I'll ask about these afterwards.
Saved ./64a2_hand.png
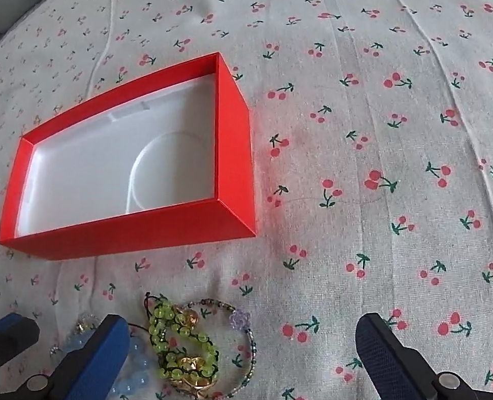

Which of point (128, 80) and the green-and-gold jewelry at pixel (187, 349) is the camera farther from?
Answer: I'd go with point (128, 80).
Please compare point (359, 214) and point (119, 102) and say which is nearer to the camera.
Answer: Point (359, 214) is the nearer one.
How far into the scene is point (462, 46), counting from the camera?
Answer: I'd say 6.7 inches.
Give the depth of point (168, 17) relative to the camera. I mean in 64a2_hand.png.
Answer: Looks like 10.7 inches.
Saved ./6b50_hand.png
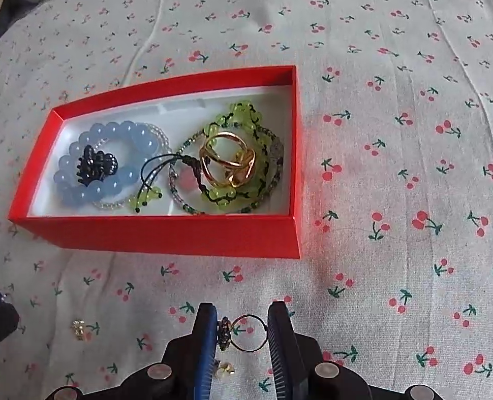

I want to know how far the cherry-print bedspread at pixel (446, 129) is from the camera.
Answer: The cherry-print bedspread at pixel (446, 129) sits about 7.0 inches away.
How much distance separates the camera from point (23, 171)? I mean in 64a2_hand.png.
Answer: Roughly 7.9 inches.
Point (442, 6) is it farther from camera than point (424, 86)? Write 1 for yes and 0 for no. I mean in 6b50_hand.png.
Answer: 1
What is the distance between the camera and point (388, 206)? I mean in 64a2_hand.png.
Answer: Around 6.0 inches.
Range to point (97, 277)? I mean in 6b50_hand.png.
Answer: Estimated at 7.2 inches.
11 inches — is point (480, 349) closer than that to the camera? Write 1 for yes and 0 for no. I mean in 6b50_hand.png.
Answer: 1
